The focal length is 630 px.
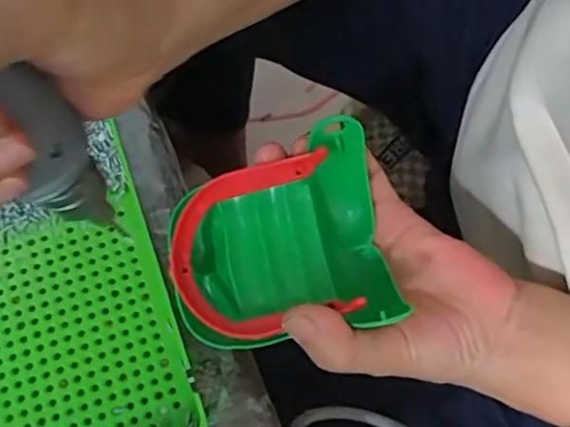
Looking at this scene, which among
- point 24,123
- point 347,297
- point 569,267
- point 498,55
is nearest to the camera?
point 24,123

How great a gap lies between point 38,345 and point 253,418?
0.113 meters

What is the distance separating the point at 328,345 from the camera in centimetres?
25.2

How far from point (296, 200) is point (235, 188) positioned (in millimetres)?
29

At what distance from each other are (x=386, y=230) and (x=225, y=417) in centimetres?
12.2

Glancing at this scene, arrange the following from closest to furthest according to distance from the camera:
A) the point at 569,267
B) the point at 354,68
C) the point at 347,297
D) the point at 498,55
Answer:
the point at 347,297, the point at 569,267, the point at 498,55, the point at 354,68

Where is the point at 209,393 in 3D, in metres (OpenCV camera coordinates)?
(-0.038, 0.090, 0.314)

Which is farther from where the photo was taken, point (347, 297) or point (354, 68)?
point (354, 68)

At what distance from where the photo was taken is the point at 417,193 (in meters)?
0.534

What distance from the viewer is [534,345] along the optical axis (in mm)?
291

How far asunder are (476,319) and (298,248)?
87mm

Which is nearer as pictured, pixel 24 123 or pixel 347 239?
pixel 24 123

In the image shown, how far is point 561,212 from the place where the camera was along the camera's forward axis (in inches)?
12.00

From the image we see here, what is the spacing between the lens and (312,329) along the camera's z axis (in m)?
0.250

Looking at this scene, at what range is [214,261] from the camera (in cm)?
30.2

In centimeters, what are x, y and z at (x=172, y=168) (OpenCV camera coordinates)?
(-6.5, -2.6, 36.1)

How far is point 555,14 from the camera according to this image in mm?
258

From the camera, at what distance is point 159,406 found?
0.980 feet

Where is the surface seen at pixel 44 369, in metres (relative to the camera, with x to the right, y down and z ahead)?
(-0.118, 0.076, 0.305)

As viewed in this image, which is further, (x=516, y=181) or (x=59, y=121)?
(x=516, y=181)

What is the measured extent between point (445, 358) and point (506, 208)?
10.8cm

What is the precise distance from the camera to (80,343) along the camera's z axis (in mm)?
310

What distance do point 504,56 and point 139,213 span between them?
23.7 centimetres
